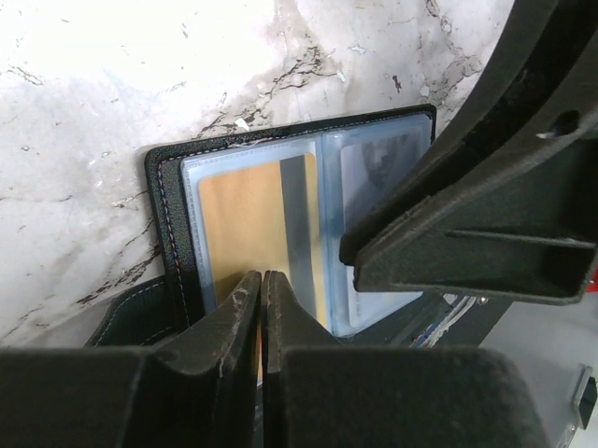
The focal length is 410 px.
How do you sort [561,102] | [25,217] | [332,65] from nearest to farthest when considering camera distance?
[25,217]
[561,102]
[332,65]

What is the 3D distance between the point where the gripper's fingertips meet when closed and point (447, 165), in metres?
0.080

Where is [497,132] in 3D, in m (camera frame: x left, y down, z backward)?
(-0.073, -0.034, -0.151)

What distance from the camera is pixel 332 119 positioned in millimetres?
169

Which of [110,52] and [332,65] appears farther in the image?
[332,65]

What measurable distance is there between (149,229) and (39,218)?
0.031 meters

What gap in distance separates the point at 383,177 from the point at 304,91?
0.187ft

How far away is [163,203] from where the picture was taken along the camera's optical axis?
123 mm

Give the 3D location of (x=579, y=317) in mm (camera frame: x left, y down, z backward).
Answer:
(-387, 130, -567)

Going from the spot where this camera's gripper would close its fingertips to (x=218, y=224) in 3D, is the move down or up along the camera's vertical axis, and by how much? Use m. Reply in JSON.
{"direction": "up", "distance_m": 0.020}

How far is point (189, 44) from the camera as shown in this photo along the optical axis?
0.124m

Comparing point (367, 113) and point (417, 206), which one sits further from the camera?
point (367, 113)

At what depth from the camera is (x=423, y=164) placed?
155mm

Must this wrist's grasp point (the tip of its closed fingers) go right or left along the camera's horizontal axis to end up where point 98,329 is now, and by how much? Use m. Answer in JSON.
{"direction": "left", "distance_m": 0.047}

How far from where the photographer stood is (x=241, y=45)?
0.448 feet

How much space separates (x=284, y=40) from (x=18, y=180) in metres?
0.100

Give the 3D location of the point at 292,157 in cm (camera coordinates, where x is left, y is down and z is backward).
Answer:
(0.3, -2.6, -15.5)

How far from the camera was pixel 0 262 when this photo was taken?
100mm

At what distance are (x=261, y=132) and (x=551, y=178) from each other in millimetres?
100

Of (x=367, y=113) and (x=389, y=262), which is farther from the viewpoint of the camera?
(x=367, y=113)

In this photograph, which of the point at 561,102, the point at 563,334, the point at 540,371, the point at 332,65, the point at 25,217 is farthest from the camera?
the point at 563,334

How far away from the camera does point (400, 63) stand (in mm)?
198

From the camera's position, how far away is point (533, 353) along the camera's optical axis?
0.446 metres

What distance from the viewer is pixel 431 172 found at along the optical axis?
5.98 inches

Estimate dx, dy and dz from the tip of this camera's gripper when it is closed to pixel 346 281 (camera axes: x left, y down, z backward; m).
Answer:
(-0.034, 0.006, -0.039)

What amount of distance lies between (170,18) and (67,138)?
47 mm

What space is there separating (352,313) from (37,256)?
0.447 ft
